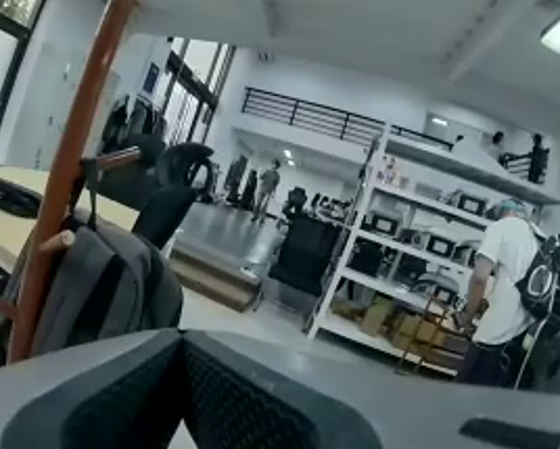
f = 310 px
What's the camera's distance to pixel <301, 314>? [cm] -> Seen from the camera, pixel <301, 314> lies at a depth of 291.6 centimeters.
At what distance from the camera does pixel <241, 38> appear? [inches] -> Relative to the camera, pixel <241, 38> sits at a depth of 112.5 inches.
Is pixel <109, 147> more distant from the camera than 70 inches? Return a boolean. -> True
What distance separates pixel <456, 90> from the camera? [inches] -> Relative to the camera, pixel <456, 90> sits at a depth of 113.5 inches.
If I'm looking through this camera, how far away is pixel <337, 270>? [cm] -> Pixel <337, 270> has a depth from the camera of 243.8 centimeters.
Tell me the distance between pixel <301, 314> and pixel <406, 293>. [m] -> Pixel <301, 314> and pixel <406, 293> sit about 0.909 meters from each other.
